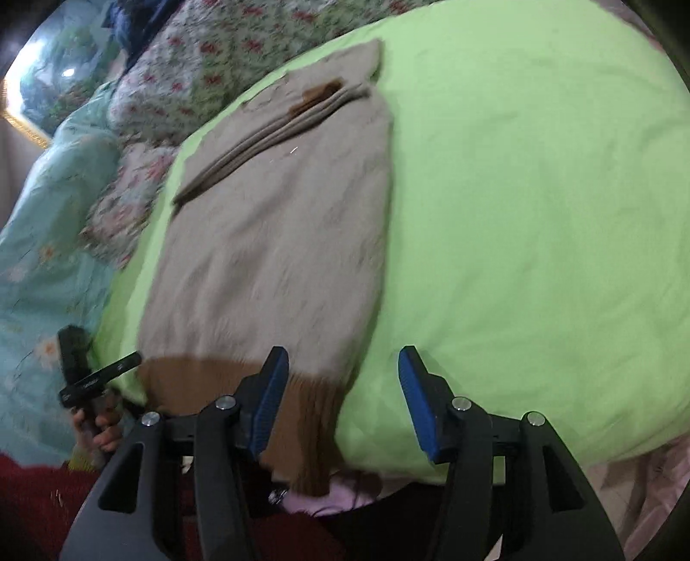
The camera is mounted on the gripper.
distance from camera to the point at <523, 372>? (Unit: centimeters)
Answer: Estimated at 9.0 cm.
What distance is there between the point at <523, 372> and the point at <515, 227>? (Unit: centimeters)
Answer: About 7.1 cm apart.
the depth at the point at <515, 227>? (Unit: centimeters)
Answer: Its depth is about 11.4 cm.
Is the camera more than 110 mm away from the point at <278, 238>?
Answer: yes
